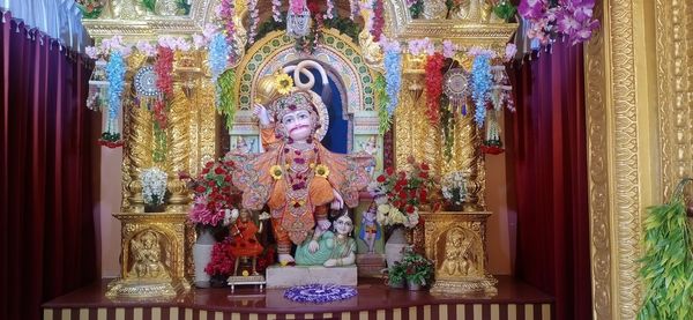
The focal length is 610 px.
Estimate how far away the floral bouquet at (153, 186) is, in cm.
578.5
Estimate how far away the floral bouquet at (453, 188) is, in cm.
591.0
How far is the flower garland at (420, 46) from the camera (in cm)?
583.6
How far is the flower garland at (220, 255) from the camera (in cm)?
575.8
